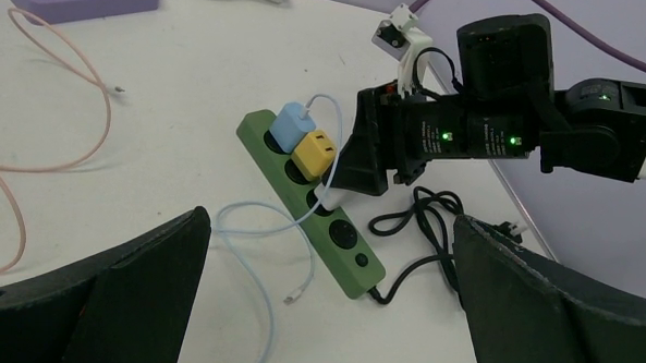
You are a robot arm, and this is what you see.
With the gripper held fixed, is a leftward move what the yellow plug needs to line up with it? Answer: Nope
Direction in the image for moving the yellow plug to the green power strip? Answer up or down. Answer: down
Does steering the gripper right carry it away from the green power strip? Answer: Nope
